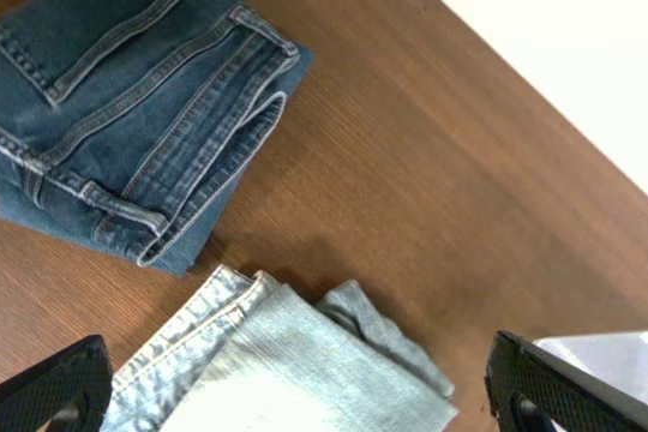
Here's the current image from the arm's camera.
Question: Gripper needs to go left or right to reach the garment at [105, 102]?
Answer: Left.

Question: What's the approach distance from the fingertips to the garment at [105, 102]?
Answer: About 0.216 metres.

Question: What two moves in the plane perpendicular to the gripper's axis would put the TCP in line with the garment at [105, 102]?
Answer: Left 0.142 metres, up 0.023 metres.

